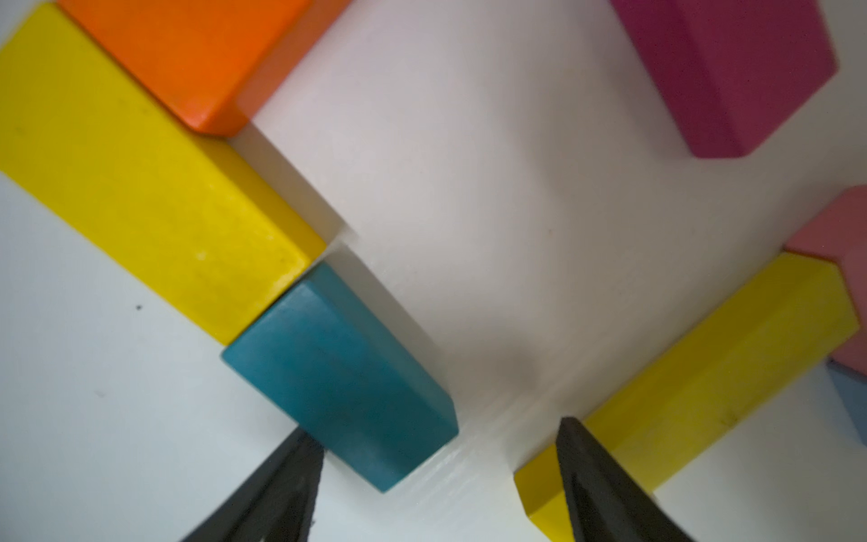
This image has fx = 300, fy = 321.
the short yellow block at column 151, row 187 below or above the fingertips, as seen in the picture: Above.
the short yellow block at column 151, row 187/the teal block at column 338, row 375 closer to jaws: The teal block.
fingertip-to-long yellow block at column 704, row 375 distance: 0.088 meters.
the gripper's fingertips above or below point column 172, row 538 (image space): Above.
